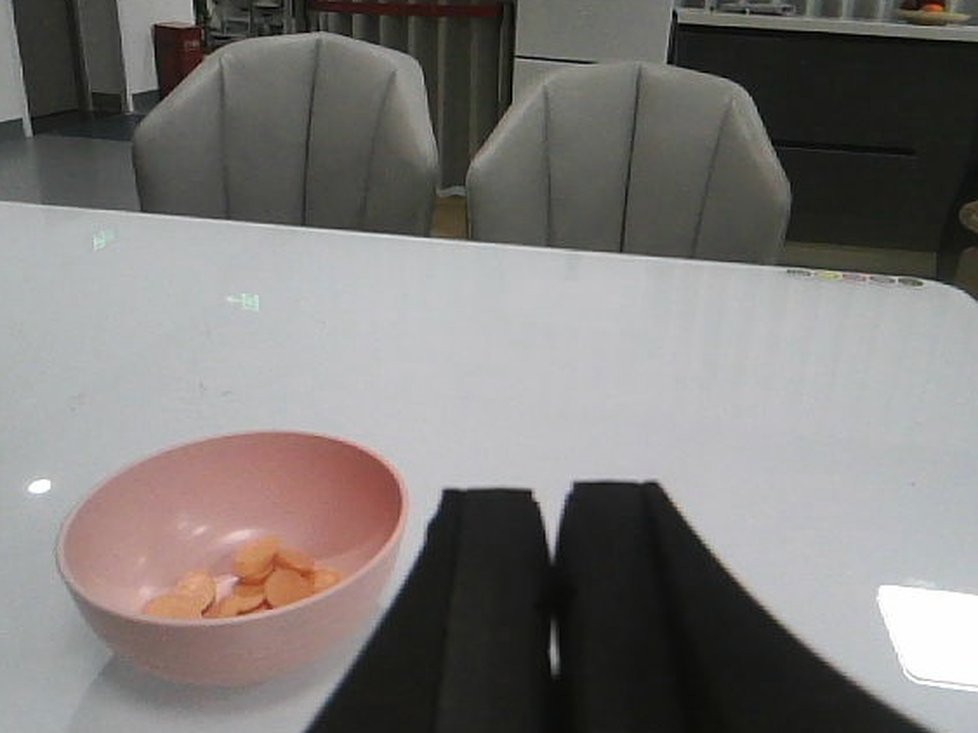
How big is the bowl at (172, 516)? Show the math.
True size ≈ 13.2 cm
Edges: (84, 617), (403, 490)
Size in the image = √((403 - 84)² + (617 - 490)²) = 343 px
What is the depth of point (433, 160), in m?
1.284
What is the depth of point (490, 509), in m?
0.112
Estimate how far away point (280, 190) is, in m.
1.411
